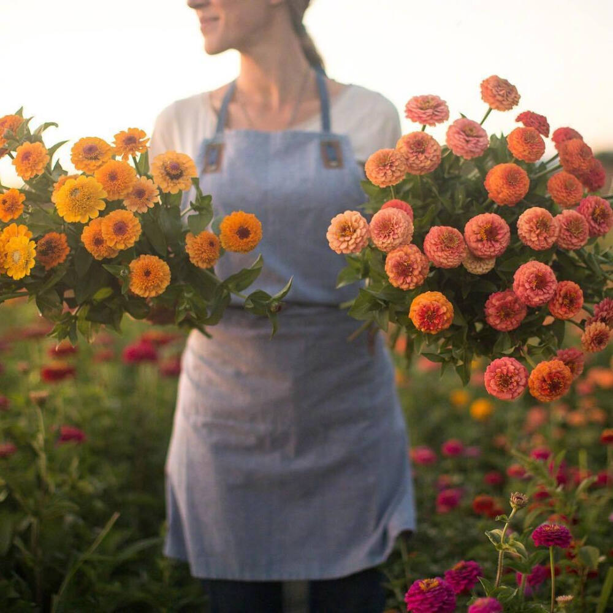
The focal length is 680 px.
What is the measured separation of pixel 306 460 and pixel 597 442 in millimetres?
1631

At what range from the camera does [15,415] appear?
85.8 inches

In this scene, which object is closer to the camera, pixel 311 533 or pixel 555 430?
pixel 311 533

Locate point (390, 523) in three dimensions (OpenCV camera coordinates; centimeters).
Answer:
(17, 45, 141)

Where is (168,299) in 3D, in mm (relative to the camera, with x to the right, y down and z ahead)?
(-207, -11, 1024)

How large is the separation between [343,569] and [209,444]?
38cm

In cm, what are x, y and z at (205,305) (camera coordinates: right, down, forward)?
(-15, 0, 102)

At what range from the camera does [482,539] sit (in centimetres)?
178

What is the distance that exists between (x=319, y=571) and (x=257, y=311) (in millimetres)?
706

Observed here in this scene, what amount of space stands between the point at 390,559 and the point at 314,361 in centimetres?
71

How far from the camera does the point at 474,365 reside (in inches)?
94.4

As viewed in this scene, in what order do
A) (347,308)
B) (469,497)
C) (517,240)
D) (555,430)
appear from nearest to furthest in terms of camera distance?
(517,240)
(347,308)
(469,497)
(555,430)

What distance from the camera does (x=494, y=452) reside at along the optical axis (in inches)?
107

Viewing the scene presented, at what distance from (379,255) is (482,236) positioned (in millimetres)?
154

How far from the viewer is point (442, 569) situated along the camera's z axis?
5.21 ft

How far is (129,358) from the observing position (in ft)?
7.30

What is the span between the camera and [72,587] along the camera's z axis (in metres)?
1.38

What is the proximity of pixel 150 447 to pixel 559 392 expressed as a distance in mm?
1806

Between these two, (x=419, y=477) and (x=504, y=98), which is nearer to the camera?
(x=504, y=98)

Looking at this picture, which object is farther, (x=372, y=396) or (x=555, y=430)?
(x=555, y=430)

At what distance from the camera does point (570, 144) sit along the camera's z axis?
1008 millimetres

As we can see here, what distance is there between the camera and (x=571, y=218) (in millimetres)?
941

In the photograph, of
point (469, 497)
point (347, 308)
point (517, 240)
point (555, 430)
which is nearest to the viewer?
point (517, 240)
